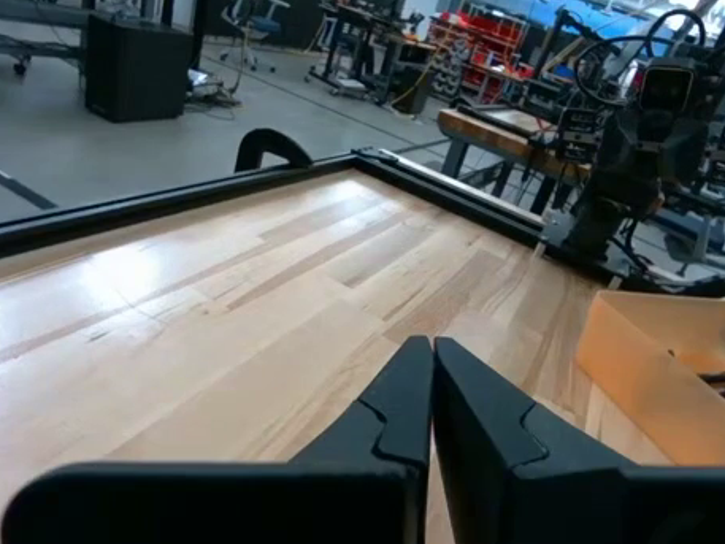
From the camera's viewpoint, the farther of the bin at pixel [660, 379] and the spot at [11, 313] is the bin at pixel [660, 379].
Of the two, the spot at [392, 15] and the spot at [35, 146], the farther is the spot at [392, 15].
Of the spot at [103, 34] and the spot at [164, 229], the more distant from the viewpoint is the spot at [103, 34].
